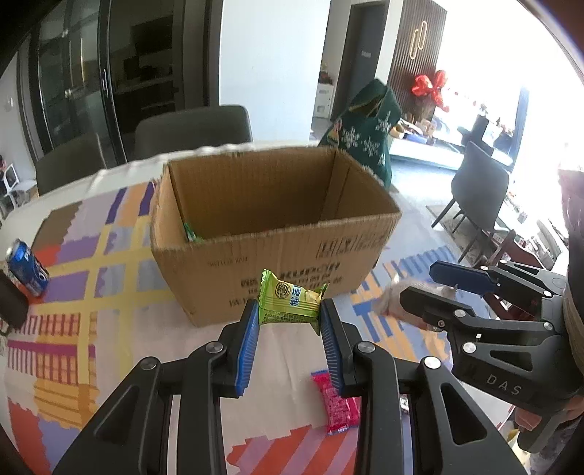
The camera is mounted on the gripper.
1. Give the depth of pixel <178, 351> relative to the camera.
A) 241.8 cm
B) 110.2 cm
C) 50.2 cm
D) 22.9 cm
D)
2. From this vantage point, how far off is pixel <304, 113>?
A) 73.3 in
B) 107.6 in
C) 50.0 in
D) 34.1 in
C)
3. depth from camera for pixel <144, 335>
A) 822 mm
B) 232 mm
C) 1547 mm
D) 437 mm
B)
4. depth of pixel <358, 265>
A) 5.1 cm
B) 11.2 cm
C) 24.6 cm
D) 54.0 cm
C)
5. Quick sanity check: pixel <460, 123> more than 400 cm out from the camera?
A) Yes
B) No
B)
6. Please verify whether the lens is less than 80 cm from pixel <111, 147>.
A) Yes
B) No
B)
